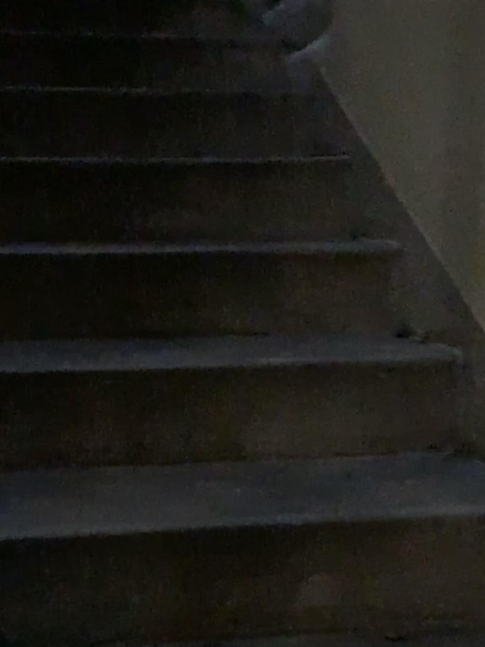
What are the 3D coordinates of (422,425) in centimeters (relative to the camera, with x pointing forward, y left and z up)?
(176, -32, -18)

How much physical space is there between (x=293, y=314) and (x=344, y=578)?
698 millimetres

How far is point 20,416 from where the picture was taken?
161 cm

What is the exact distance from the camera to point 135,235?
212 cm

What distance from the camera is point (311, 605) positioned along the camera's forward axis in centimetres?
141

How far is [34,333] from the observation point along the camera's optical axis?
1.89m

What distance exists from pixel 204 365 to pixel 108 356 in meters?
0.17

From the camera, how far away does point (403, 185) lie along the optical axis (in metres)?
2.09

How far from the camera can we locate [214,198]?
230 centimetres

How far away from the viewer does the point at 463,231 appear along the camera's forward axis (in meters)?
1.80

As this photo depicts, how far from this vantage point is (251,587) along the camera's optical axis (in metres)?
1.39

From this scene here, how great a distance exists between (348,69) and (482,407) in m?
1.04

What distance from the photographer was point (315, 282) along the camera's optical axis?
2.06 m

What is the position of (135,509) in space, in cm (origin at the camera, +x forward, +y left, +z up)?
(143, 16, -27)

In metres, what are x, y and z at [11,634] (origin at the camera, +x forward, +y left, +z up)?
(1.32, 0.32, -0.43)
